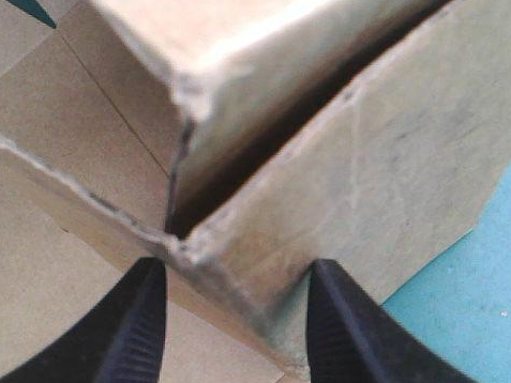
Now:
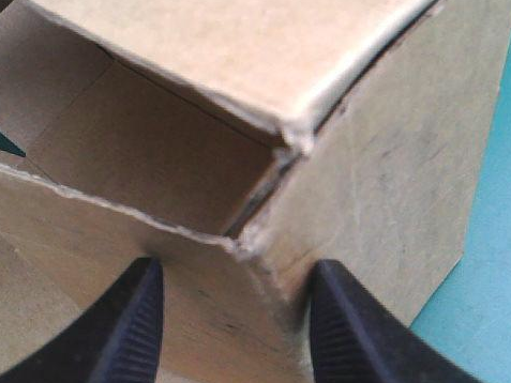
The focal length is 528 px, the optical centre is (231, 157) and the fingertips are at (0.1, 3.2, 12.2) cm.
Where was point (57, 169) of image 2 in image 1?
[85, 47]
